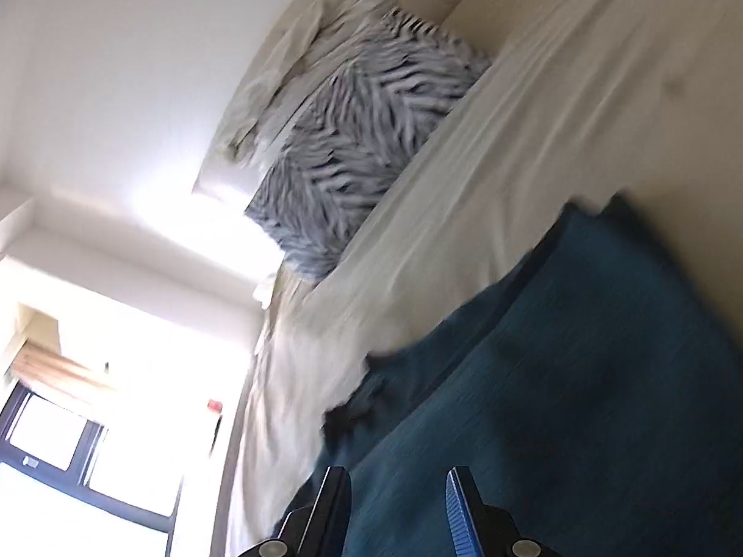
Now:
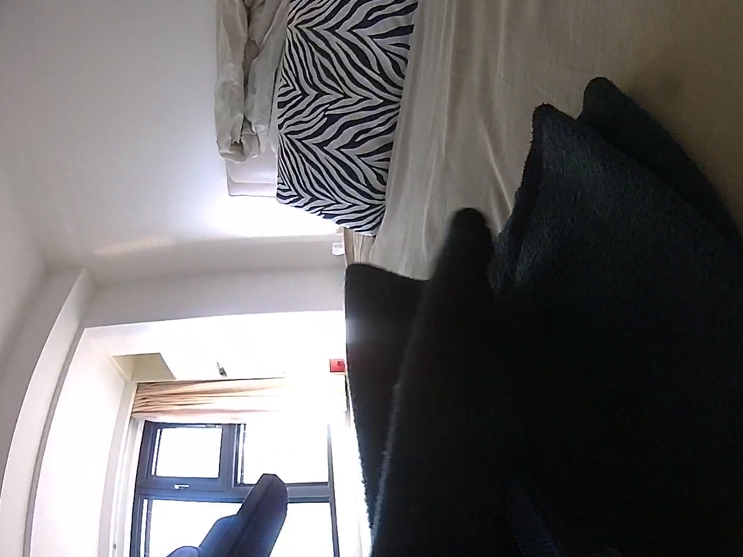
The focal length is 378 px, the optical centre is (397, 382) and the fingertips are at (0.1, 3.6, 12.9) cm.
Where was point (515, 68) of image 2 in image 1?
[548, 174]
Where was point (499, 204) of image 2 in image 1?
[490, 272]
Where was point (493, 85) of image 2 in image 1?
[519, 182]
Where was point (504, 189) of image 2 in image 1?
[503, 260]
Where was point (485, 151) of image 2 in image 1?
[491, 229]
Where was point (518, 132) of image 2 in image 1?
[529, 224]
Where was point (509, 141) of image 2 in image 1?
[519, 227]
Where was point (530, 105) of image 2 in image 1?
[557, 203]
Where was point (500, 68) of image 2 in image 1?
[532, 171]
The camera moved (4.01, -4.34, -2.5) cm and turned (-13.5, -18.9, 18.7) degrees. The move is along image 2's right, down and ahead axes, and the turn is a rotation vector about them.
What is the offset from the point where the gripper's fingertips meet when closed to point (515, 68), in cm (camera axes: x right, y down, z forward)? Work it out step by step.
In image 1: (548, 174)
Lens distortion: too large to triangulate
Depth ≈ 16.5 cm
Right of the camera ≈ 7.4 cm
Down from the camera ≈ -19.6 cm
Offset = (right, down, depth) − fingertips = (7.4, -19.6, 16.5) − (0.1, 3.6, 12.9) = (7.3, -23.2, 3.6) cm
Between the fingers? no
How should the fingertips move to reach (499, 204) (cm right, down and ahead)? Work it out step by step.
In image 1: (490, 272)
Lens distortion: too large to triangulate
Depth ≈ 21.9 cm
Right of the camera ≈ 6.6 cm
Down from the camera ≈ -11.6 cm
Offset = (right, down, depth) − fingertips = (6.6, -11.6, 21.9) − (0.1, 3.6, 12.9) = (6.5, -15.2, 9.0) cm
Between the fingers? no
